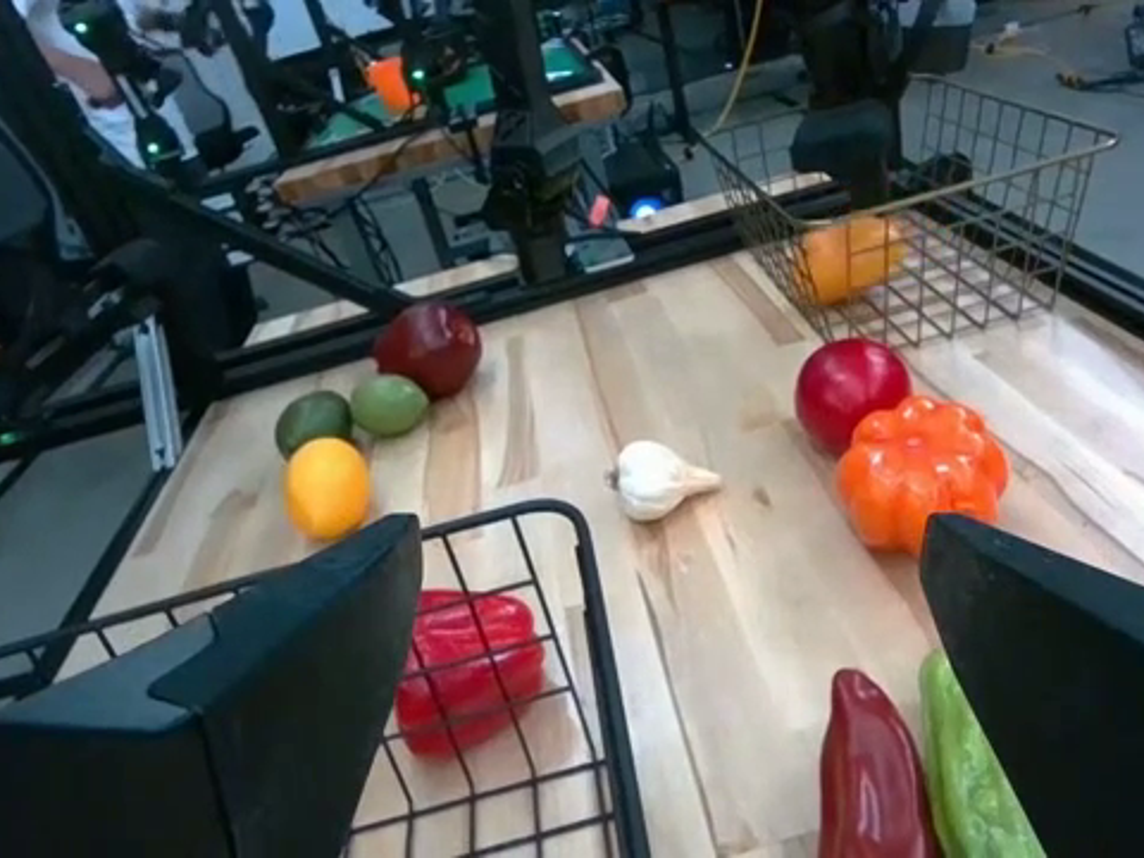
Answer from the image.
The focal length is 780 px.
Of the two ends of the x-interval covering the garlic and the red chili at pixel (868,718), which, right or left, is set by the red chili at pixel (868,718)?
Right.

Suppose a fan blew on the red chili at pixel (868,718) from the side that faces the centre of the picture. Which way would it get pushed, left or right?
Right.

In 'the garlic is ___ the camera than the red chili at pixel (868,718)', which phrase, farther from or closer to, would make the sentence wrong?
Closer to.

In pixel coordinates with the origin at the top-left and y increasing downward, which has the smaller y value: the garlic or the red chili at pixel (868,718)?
The garlic.

